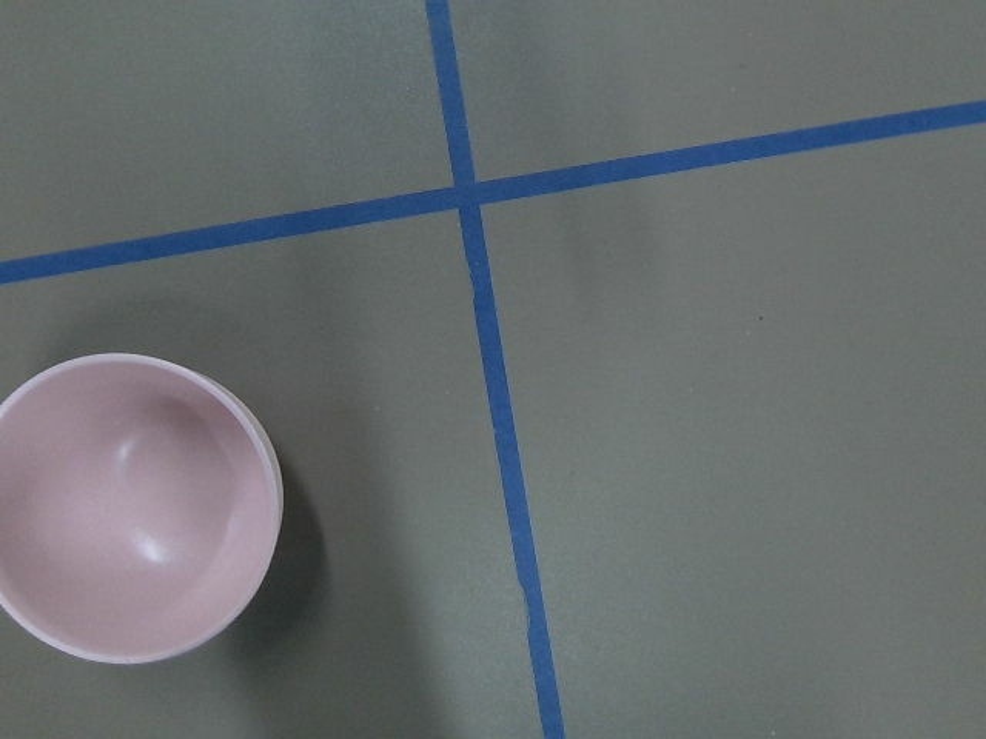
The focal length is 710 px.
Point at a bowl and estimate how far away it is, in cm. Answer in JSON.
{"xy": [131, 508], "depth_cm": 32.3}
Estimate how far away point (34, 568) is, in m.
0.292
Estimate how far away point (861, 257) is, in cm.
33.2
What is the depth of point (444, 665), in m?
0.339
